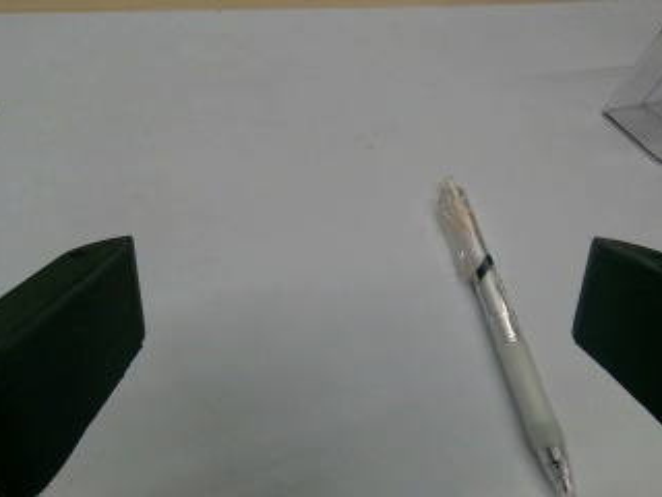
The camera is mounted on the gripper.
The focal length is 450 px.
The image puts the spot at pixel x=272, y=79 at a depth of 28 cm.
The estimated depth of the spot at pixel x=354, y=373 from the camera is 17 cm.
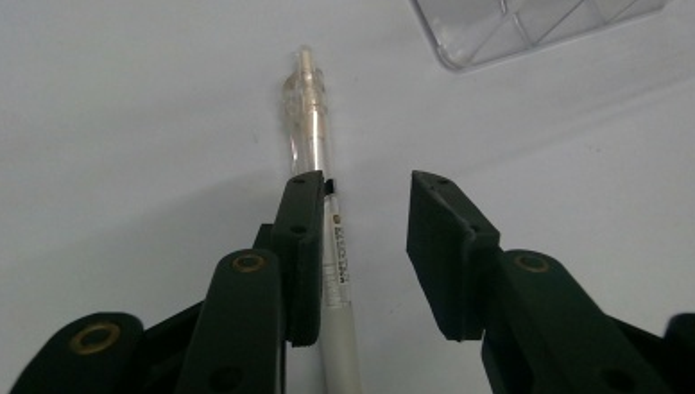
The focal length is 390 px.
The image puts the spot at pixel x=511, y=154 at a depth of 16 cm.
The estimated depth of the spot at pixel x=169, y=102 from the camera is 14 cm.
